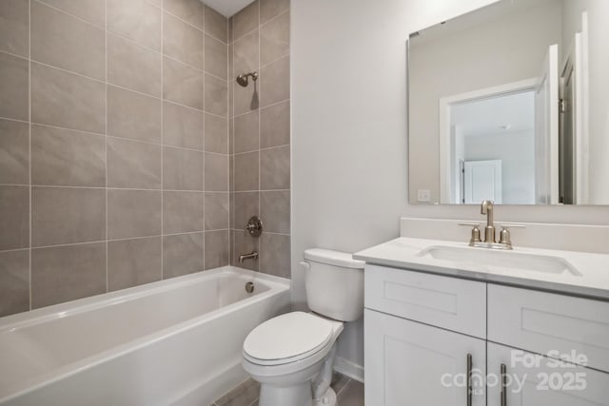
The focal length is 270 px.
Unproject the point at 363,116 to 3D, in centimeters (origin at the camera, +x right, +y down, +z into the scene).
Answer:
(34, -50, 153)

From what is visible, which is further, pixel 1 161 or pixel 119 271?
pixel 119 271

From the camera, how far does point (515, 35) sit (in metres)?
1.13

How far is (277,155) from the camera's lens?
6.29ft

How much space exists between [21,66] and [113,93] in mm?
375

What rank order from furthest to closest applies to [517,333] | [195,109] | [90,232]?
1. [195,109]
2. [90,232]
3. [517,333]

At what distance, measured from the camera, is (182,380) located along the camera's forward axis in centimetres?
125

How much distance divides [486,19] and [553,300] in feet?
3.95

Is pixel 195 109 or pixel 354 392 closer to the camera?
pixel 354 392

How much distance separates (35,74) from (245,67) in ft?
4.12

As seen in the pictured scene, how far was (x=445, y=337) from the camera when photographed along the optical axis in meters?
0.82

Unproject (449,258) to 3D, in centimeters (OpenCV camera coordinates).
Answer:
(62, 24, 114)

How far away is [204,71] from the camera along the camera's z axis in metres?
2.04

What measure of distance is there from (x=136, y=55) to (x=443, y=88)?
182 centimetres

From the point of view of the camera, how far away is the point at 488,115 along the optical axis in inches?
47.4

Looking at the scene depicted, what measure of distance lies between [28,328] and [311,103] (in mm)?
1909

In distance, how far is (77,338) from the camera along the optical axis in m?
1.39

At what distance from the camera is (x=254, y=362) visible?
1.07 metres

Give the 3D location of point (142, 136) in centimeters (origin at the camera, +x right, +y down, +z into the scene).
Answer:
(-104, -43, 170)

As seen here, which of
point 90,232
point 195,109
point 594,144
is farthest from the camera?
point 195,109

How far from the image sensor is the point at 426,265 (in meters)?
0.84

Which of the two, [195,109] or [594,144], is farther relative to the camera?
[195,109]

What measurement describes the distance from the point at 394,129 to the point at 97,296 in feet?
6.28
